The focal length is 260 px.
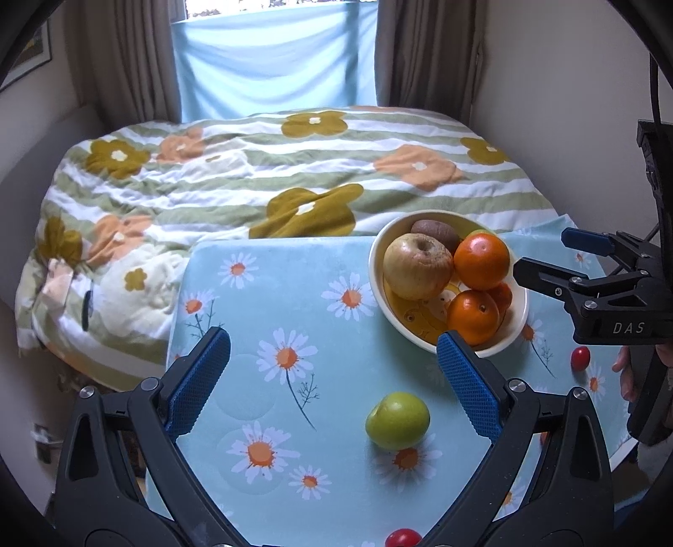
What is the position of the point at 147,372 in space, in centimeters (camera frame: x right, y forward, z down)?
(-43.8, 44.2, 26.9)

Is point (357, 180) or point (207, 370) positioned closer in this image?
point (207, 370)

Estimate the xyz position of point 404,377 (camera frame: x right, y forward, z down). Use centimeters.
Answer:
(6.8, 22.6, 11.7)

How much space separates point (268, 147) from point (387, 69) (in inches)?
31.94

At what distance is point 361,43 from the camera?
3.434ft

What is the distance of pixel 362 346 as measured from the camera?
0.248 meters

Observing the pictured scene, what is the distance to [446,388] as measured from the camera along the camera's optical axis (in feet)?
0.708

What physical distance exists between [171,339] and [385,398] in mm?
212

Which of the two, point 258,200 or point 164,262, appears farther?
point 258,200

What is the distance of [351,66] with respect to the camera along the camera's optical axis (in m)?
1.156

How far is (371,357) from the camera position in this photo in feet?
0.792

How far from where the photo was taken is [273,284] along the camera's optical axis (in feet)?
0.968

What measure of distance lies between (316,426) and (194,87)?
159.2cm

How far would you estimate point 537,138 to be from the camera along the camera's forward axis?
757mm

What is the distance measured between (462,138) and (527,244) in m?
0.814

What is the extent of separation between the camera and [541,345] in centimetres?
23.1

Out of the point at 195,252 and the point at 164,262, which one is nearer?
the point at 195,252

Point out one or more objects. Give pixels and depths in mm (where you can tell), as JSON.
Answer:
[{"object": "daisy tablecloth", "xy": [269, 295], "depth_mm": 286}, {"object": "cherry tomato", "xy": [581, 359]}]
